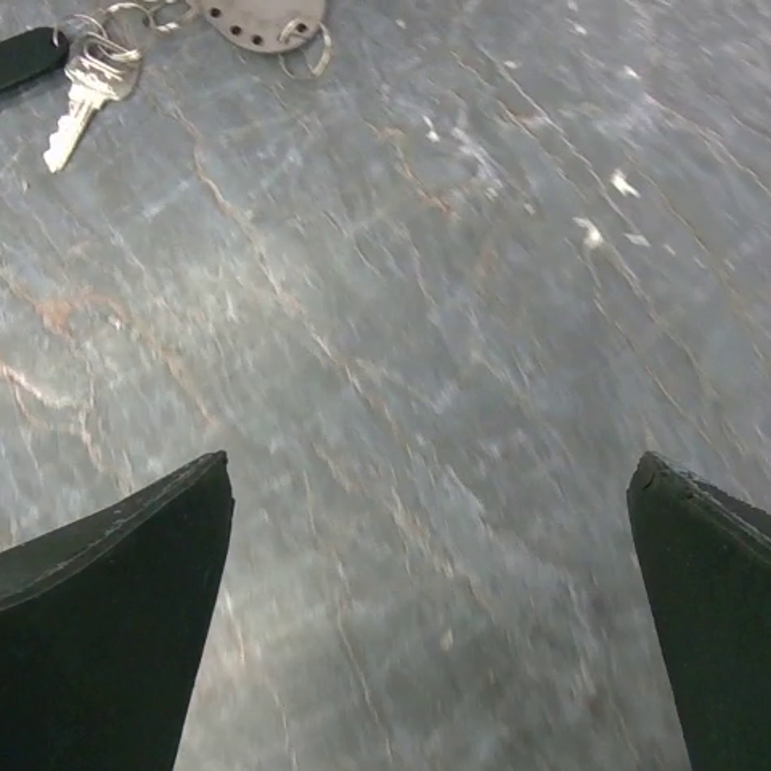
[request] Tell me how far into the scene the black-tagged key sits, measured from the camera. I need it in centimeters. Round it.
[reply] 25 cm
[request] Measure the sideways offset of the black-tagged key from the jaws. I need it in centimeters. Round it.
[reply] 15 cm left
